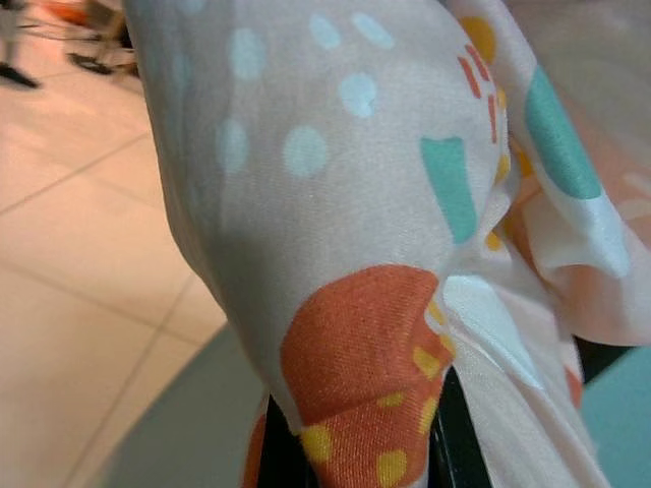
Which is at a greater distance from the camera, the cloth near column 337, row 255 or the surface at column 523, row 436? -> surface at column 523, row 436
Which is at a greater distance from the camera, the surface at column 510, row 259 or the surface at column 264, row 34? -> surface at column 510, row 259
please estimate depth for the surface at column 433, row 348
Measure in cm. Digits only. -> 6.4
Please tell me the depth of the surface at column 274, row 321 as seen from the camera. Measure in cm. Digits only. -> 6.3
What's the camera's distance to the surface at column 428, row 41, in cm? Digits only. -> 7.8
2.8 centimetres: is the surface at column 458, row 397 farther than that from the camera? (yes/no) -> yes
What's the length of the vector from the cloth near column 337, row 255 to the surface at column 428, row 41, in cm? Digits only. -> 4.7
